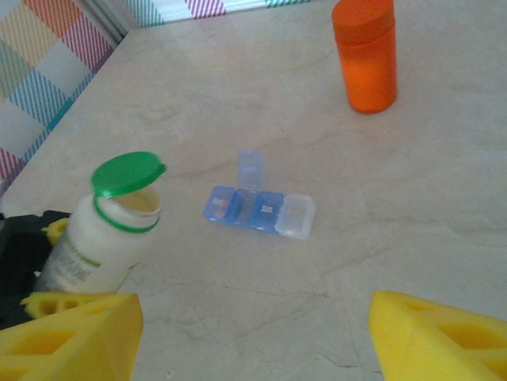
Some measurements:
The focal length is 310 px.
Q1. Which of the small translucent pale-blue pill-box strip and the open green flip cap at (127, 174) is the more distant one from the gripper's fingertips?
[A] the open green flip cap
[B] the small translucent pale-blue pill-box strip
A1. [B]

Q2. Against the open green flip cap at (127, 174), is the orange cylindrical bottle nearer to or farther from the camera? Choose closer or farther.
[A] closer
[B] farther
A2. [B]

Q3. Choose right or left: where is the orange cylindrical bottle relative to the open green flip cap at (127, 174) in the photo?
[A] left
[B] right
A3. [B]

